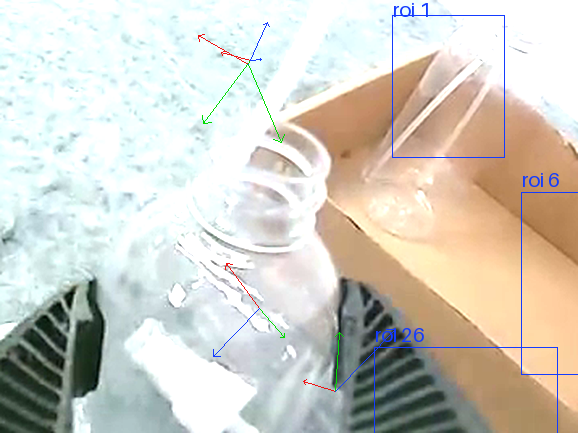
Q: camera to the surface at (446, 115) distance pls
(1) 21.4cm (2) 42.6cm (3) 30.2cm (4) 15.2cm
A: (3) 30.2cm
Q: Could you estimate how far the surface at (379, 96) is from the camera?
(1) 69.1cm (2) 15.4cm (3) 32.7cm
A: (3) 32.7cm
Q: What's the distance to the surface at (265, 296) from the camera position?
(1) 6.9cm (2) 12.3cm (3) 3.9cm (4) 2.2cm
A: (2) 12.3cm
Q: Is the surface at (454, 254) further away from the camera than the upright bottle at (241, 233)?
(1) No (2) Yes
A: (2) Yes
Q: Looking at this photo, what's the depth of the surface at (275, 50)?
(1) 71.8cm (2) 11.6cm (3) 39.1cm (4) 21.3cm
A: (3) 39.1cm
